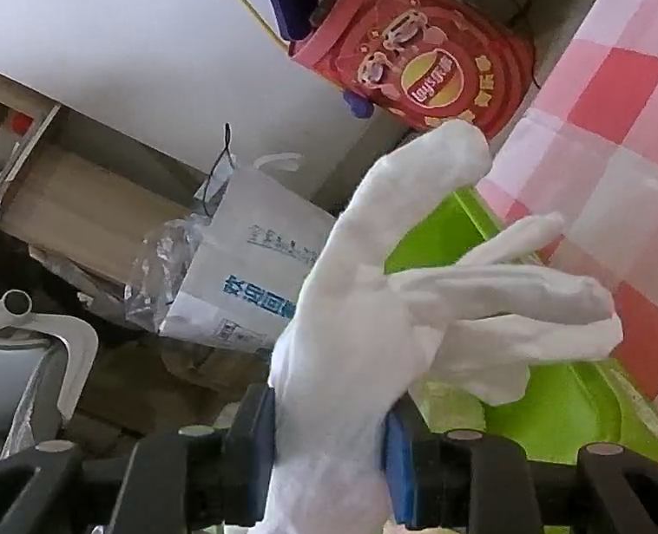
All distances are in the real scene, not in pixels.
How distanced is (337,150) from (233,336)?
0.467 m

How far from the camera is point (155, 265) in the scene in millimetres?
1189

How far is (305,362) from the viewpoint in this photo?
127 millimetres

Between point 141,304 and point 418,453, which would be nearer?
point 418,453

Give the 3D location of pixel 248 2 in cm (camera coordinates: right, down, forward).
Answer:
(-13.6, -45.1, 103.5)

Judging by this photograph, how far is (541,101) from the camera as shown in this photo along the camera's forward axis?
0.385 metres

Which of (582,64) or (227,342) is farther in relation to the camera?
(227,342)

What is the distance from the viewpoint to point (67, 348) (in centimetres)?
117.9

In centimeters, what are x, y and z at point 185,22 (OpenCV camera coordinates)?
(-28.0, -47.7, 118.3)

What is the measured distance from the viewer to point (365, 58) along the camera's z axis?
96.7cm

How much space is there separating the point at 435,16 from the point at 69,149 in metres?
0.933

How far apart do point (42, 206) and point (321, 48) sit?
69.9cm

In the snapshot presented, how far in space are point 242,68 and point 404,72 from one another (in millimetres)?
417

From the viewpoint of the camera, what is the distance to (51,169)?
1.343 meters

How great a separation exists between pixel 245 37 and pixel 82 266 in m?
0.567

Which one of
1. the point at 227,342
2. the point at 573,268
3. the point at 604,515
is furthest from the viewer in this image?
the point at 227,342

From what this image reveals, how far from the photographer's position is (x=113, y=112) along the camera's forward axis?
4.383ft

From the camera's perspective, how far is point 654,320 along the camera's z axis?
241mm

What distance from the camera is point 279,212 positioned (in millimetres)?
1165

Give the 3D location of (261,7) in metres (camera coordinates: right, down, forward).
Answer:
(-0.116, -0.448, 1.053)

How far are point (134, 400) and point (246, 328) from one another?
2.570 ft

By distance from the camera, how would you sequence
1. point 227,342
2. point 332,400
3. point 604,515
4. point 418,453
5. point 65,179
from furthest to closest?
point 65,179
point 227,342
point 332,400
point 418,453
point 604,515

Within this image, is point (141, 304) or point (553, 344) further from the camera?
point (141, 304)
